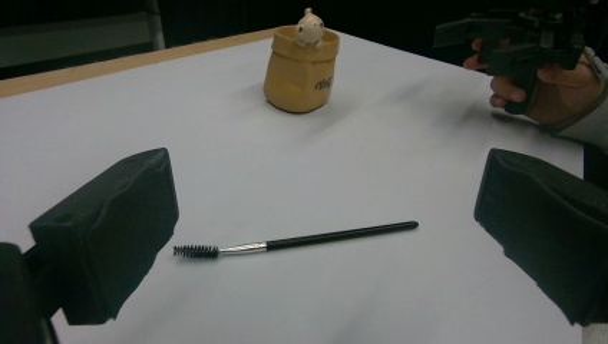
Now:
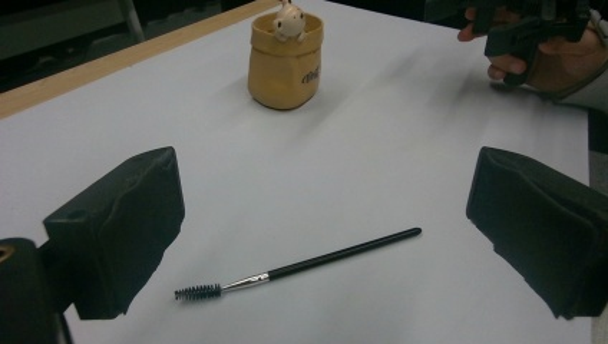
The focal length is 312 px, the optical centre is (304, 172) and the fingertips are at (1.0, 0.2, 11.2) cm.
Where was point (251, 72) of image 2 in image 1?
[268, 75]
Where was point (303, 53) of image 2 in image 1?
[318, 61]
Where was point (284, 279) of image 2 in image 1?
[281, 250]
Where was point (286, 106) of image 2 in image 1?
[297, 110]
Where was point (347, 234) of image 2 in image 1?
[346, 220]
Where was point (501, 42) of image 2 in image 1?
[501, 62]
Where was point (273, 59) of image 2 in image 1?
[290, 63]
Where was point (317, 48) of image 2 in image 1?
[332, 58]
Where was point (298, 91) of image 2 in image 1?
[311, 96]
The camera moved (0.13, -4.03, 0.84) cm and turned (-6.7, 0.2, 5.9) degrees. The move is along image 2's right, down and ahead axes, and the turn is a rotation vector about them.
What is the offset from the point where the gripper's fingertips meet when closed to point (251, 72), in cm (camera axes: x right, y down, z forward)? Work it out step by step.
Same point in image 1: (268, 75)
Lens distortion: small
With the camera's turn undone = (268, 75) rotated by (6.7, -0.2, -5.9) degrees = (253, 38)
Disparity in y = 38 - 72 = -34 px
Pixels from centre = 38 - 172 = -134 px
Depth = (focal length × move down - pixels from centre × move ahead) / disparity = (312 × (-4.03) - (-134) × 0.84) / (-34) = (-1257.36 - (-112.56)) / (-34) = -1144.8 / (-34) = 33.7 cm
Right of the camera = (x - centre x) × depth / focal length = (251 - 304) × 33.7 / 312 = -5.7 cm
Down from the camera = (y - centre y) × depth / focal length = (72 - 172) × 33.7 / 312 = -10.8 cm
Offset = (right, down, depth) - fingertips = (-5.7, -10.8, 33.7) - (1.0, 0.2, 11.2) = (-6.7, -11.0, 22.5) cm
Between the fingers? no
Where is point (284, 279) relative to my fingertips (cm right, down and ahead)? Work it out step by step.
Same point in image 1: (281, 250)
Lens distortion: small
With the camera's turn undone = (281, 250) rotated by (6.7, -0.2, -5.9) degrees = (287, 214)
Disparity in y = 214 - 279 = -65 px
Pixels from centre = 214 - 172 = 42 px
Depth = (focal length × move down - pixels from centre × move ahead) / disparity = (312 × (-4.03) - 42 × 0.84) / (-65) = (-1257.36 - 35.28) / (-65) = -1292.64 / (-65) = 19.9 cm
Right of the camera = (x - centre x) × depth / focal length = (284 - 304) × 19.9 / 312 = -1.3 cm
Down from the camera = (y - centre y) × depth / focal length = (279 - 172) × 19.9 / 312 = 6.8 cm
Offset = (right, down, depth) - fingertips = (-1.3, 6.8, 19.9) - (1.0, 0.2, 11.2) = (-2.3, 6.6, 8.7) cm
Between the fingers? no
